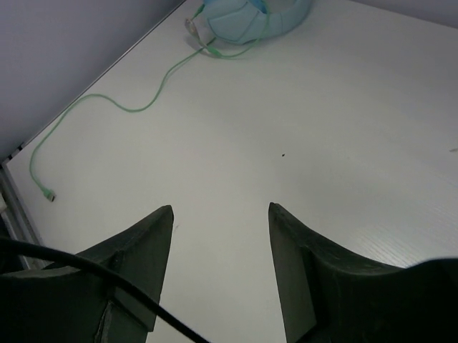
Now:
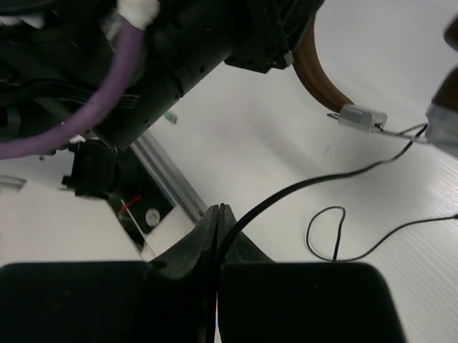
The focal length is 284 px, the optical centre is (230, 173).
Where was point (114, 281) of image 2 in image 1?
on the gripper
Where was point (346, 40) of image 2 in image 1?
[200, 132]
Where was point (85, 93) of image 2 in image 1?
moved
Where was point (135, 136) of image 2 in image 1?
moved
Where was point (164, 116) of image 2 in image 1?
[43, 194]
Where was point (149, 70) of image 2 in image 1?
out of view
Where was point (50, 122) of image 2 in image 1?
out of view
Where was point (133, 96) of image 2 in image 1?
moved
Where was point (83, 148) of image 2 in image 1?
out of view
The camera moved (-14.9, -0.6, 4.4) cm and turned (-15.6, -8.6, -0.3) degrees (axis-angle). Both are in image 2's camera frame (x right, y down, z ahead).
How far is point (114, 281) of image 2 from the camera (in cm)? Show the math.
In image 1: it moves with the camera, so can't triangulate
Estimated depth ≈ 3.2 cm
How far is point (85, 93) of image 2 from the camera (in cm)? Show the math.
In image 1: it moved, so can't triangulate
Estimated depth ≈ 11.8 cm
